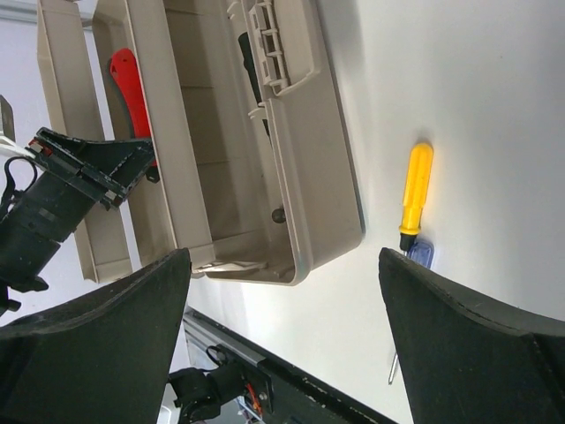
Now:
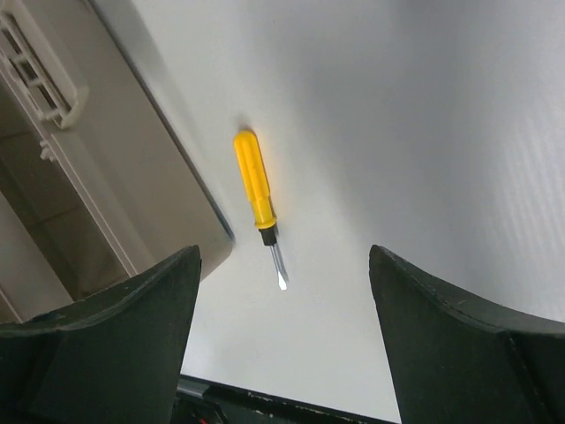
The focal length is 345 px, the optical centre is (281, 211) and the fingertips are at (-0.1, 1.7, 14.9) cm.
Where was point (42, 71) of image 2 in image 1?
[279, 45]
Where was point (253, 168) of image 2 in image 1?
[421, 179]
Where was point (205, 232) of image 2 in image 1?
[346, 219]
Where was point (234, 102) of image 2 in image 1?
[423, 118]
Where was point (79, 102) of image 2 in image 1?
[305, 80]
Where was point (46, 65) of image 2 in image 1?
[284, 42]
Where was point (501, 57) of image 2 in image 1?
out of view
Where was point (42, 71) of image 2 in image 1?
[279, 46]
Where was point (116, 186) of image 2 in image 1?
[298, 157]
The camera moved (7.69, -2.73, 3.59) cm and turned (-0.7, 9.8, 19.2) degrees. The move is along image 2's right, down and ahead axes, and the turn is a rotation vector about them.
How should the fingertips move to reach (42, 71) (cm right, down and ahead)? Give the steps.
Match in image 1: (279, 45)
Lens distortion: small
With the camera's turn undone = (279, 45) rotated by (0.7, -9.8, -19.2) degrees = (163, 55)
Shift in x = 163 - 42 = 121 px
Pixels from centre = 163 - 281 = -118 px
Depth = (focal length * move right - pixels from centre * move ahead) / shift = (345 * 7.69 - (-118) * 3.59) / 121 = (2653.05 - (-423.62)) / 121 = 3076.67 / 121 = 25.4 cm
Right of the camera = (x - centre x) * depth / focal length = (42 - 281) * 25.4 / 345 = -17.6 cm
Down from the camera = (y - centre y) * depth / focal length = (71 - 211) * 25.4 / 345 = -10.3 cm
From the fingertips = (right, down, depth) - fingertips = (-17.6, -10.3, 25.4) - (-0.1, 1.7, 14.9) = (-17.5, -12.0, 10.5) cm
Would closing now pinch that exact spot? no
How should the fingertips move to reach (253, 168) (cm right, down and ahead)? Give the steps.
Match in image 1: (421, 179)
Lens distortion: small
With the camera's turn undone = (421, 179) rotated by (0.7, -9.8, -19.2) degrees = (340, 144)
Shift in x = 340 - 253 = 87 px
Pixels from centre = 340 - 281 = 59 px
Depth = (focal length * move right - pixels from centre * move ahead) / shift = (345 * 7.69 - 59 * 3.59) / 87 = (2653.05 - 211.81) / 87 = 2441.24 / 87 = 28.1 cm
Right of the camera = (x - centre x) * depth / focal length = (253 - 281) * 28.1 / 345 = -2.3 cm
Down from the camera = (y - centre y) * depth / focal length = (168 - 211) * 28.1 / 345 = -3.5 cm
From the fingertips = (right, down, depth) - fingertips = (-2.3, -3.5, 28.1) - (-0.1, 1.7, 14.9) = (-2.2, -5.2, 13.2) cm
Would closing now pinch that exact spot? no
